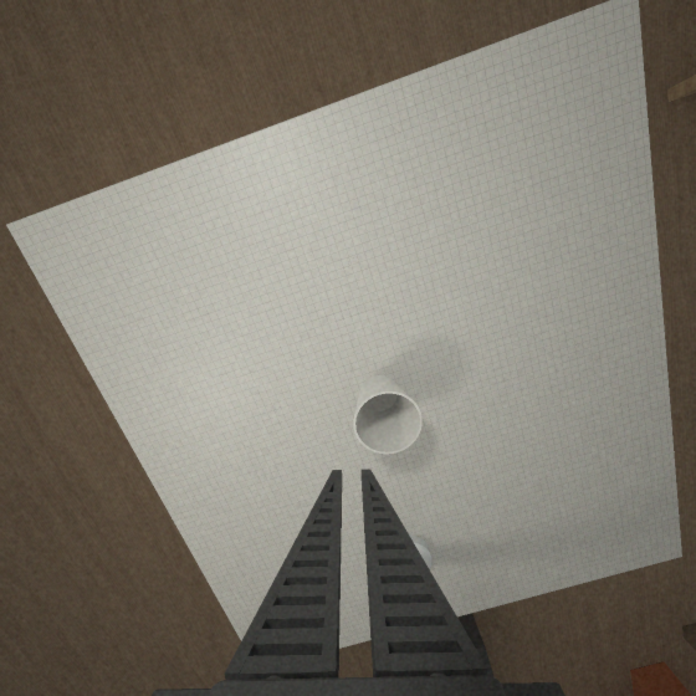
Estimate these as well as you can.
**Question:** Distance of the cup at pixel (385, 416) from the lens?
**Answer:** The camera is 50.2cm from the cup at pixel (385, 416).

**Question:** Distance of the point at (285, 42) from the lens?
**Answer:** The camera is 108.0cm from the point at (285, 42).

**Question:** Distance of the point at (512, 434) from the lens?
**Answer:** The camera is 53.8cm from the point at (512, 434).

